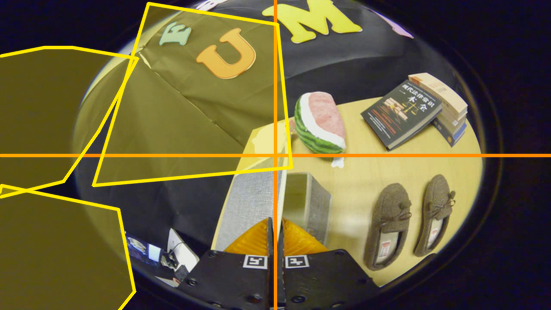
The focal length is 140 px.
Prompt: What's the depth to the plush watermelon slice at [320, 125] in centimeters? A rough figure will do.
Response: 36

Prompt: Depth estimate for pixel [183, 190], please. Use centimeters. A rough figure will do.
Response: 74

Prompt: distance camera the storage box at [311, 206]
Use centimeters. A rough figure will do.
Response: 20

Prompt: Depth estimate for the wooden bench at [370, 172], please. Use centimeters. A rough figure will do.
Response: 32

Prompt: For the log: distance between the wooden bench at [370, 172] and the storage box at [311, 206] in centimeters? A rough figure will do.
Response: 23

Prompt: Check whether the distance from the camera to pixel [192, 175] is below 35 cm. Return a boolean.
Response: False

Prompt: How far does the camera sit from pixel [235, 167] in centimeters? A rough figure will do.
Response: 104

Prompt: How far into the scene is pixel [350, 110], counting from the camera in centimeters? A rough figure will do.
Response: 48

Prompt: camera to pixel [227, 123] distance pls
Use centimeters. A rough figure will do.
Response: 91

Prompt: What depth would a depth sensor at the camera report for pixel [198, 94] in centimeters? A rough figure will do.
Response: 70

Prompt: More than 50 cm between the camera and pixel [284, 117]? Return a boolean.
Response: True

